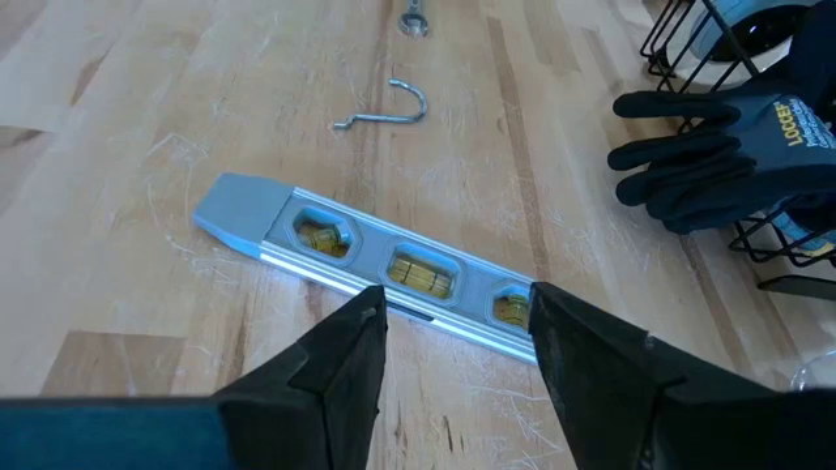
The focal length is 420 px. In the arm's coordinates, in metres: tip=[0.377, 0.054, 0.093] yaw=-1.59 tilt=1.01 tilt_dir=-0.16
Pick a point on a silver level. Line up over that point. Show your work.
Silver level: pixel (277, 222)
Where the gripper would land: (389, 402)
Gap right in the image ≈ -0.062 m
Gap up in the image ≈ 0.075 m
Image right, in the arm's axes = (cos(yaw), sin(yaw)) = (cos(-1.59), sin(-1.59)) = (-0.019, -1.000)
Image up, in the arm's axes = (-sin(yaw), cos(yaw)) = (1.000, -0.019)
Move = gap right × image right + gap up × image up = -0.062 × (-0.019, -1.000) + 0.075 × (1.000, -0.019) = (0.076, 0.061) m
Goal = tip + move = (0.377, 0.054) + (0.076, 0.061) = (0.453, 0.115) m
Length of the move = √(0.076² + 0.061²) = 0.097 m
Lined up to begin with (within 0.02 m)? 0.097 ≥ 0.02, so no
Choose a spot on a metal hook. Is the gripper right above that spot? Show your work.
Metal hook: pixel (375, 118)
Where the gripper would land: (389, 402)
Gap right in the image ≈ -0.019 m
Gap up in the image ≈ 0.178 m
Image right, in the arm's axes = (cos(yaw), sin(yaw)) = (cos(-1.59), sin(-1.59)) = (-0.019, -1.000)
Image up, in the arm's axes = (-sin(yaw), cos(yaw)) = (1.000, -0.019)
Move = gap right × image right + gap up × image up = -0.019 × (-0.019, -1.000) + 0.178 × (1.000, -0.019) = (0.178, 0.016) m
Goal = tip + move = (0.377, 0.054) + (0.178, 0.016) = (0.555, 0.070) m
Length of the move = √(0.178² + 0.016²) = 0.179 m
Lined up (within 0.02 m)? 0.179 ≥ 0.02, so no
